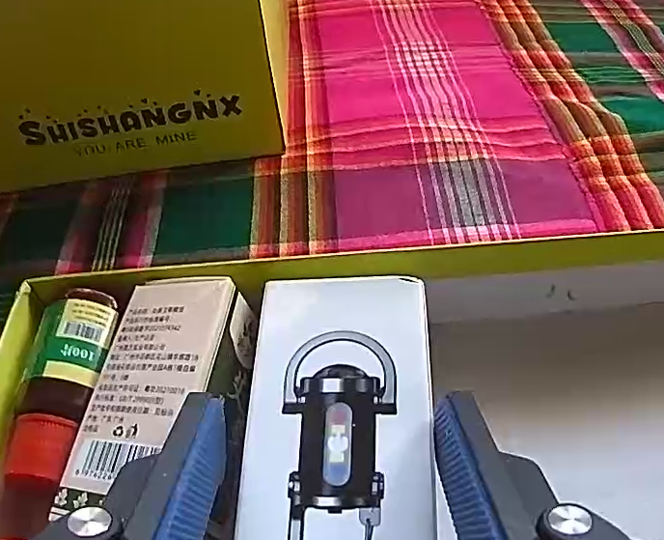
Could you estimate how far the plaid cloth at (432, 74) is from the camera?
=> 270 millimeters
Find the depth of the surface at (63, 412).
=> 134 millimeters
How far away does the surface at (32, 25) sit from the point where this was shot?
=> 179 millimeters
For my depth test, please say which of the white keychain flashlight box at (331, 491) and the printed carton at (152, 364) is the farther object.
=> the printed carton
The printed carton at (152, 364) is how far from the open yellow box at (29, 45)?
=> 133 millimeters
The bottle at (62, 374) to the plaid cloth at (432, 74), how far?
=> 213 millimeters
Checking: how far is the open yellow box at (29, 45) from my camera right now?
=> 185 millimeters
